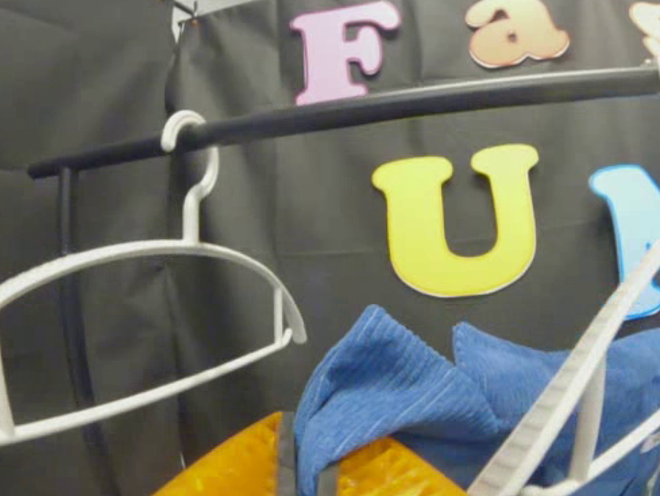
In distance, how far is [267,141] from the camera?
3.028 feet

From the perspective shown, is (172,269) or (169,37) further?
(169,37)

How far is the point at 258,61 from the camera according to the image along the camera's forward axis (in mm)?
973

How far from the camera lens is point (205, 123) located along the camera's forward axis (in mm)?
252

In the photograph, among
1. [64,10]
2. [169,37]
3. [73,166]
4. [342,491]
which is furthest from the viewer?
[169,37]

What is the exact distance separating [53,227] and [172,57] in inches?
26.48

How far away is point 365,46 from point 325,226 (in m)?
0.49

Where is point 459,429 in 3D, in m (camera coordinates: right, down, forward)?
(0.046, 0.073, 0.136)

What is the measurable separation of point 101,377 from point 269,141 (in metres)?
0.69

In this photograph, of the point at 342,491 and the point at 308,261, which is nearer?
the point at 342,491

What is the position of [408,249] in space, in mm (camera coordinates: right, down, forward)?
(145, 5, 788)

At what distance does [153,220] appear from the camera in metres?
0.94

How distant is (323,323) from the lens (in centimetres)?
80.6

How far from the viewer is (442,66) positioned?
2.785ft

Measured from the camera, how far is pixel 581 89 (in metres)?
0.18

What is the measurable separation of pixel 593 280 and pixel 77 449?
1.02 metres

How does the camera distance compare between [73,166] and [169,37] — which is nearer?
[73,166]

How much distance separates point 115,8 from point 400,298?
106.7 centimetres

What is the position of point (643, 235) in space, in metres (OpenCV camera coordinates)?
(0.541, -0.001, 0.602)

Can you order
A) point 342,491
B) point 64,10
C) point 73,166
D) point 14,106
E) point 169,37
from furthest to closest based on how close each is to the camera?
point 169,37 → point 64,10 → point 14,106 → point 73,166 → point 342,491

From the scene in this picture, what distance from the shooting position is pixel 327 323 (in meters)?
0.80

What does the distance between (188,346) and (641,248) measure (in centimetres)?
89.9

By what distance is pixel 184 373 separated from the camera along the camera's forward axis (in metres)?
0.86
